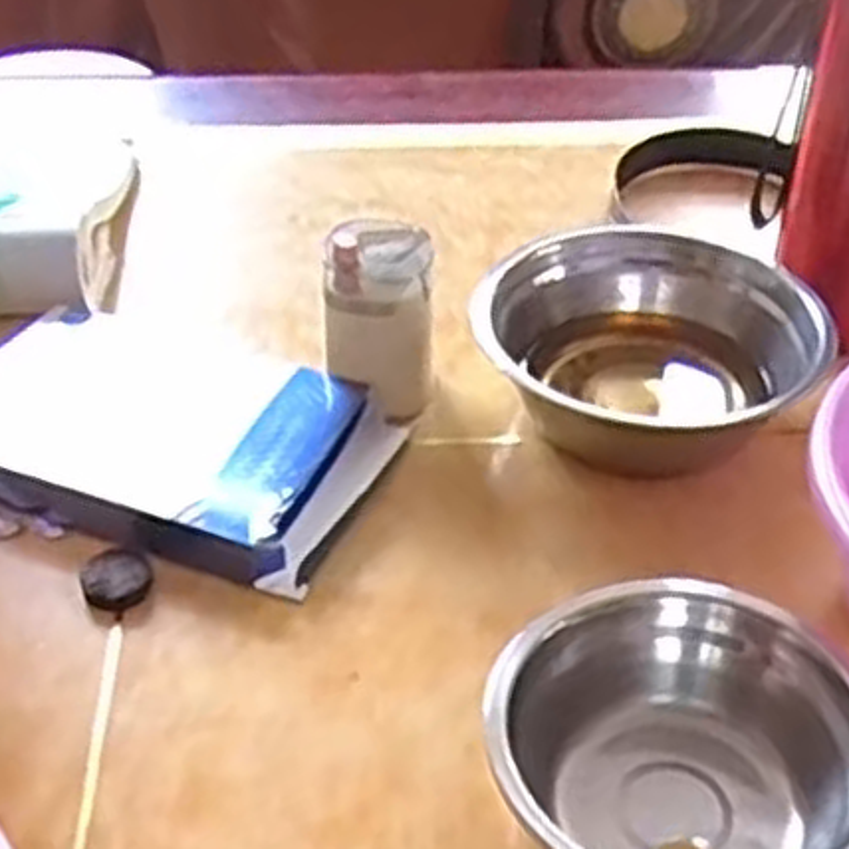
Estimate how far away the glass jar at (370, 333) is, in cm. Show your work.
Edge pixels: (396, 220), (392, 423)
Physical size ≈ 10.0 cm
Size in pixels = √((396 − 392)² + (423 − 220)²) = 203 px
Focal length ≈ 1330 px
Depth = focal length × physical size / size in pixels = 1330 × 10.0 / 203 = 65.5 cm
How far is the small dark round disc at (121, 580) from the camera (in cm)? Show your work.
Edge pixels: (78, 580), (154, 580)
Physical size ≈ 3.2 cm
Size in pixels = 154 − 78 = 76 px
Depth = focal length × physical size / size in pixels = 1330 × 3.2 / 76 = 56.0 cm
